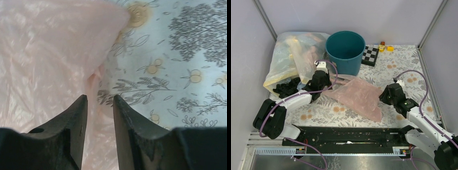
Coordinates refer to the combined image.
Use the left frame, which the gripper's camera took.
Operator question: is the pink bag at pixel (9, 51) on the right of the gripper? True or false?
false
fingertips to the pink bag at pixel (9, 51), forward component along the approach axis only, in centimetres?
I'd say 10.5 centimetres.
